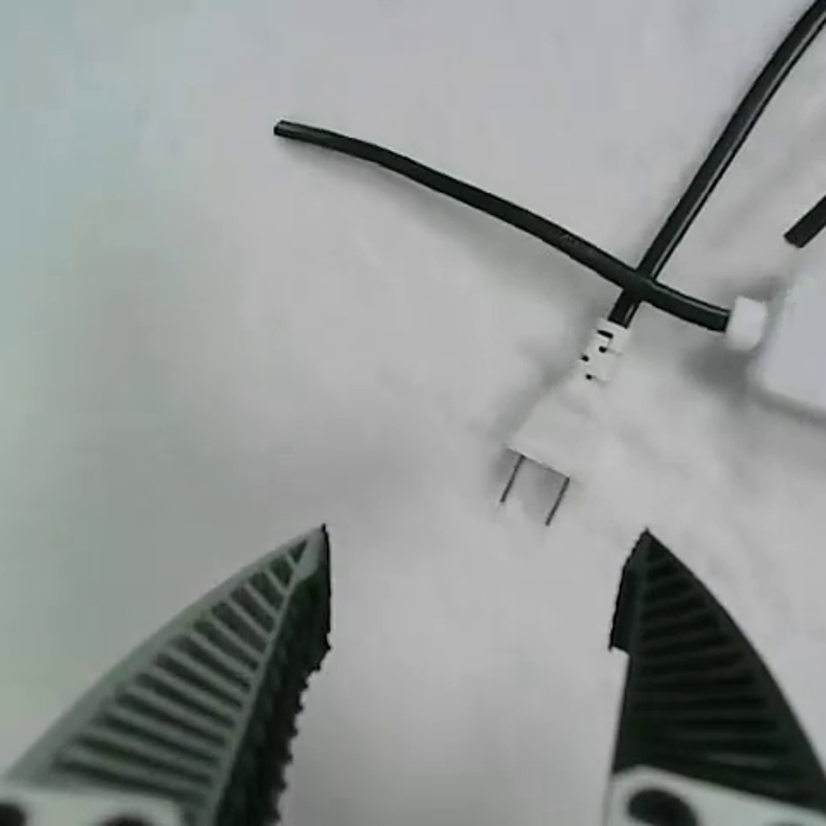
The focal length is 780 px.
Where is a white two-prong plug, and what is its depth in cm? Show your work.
Position in the image: (558, 437)
Opposite edges: (540, 399), (599, 441)
Apparent size = √((599 - 540)² + (441 - 399)²) = 72 px
Actual size ≈ 1.9 cm
Distance from the camera = focal length × actual size / apparent size = 780 × 1.9 / 72 = 20.6 cm
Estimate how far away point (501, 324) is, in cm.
21.7
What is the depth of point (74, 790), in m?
0.078
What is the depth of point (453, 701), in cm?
23.0
